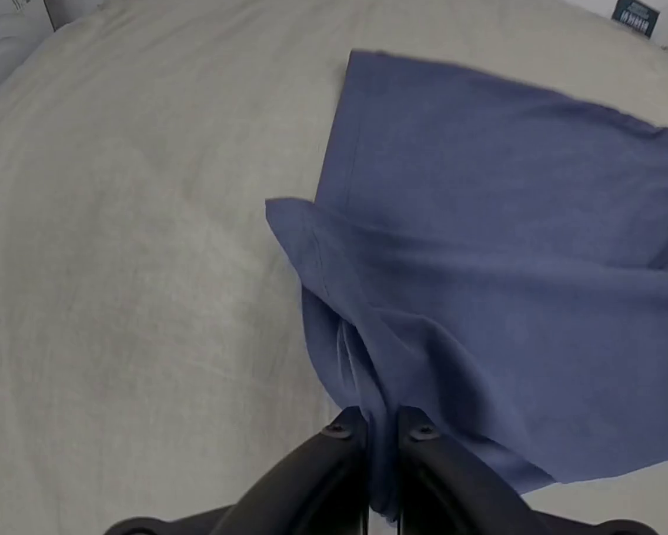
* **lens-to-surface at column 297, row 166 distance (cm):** 21.4
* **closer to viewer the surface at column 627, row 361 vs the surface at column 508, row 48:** surface at column 627, row 361
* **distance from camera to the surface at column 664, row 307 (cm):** 15.1
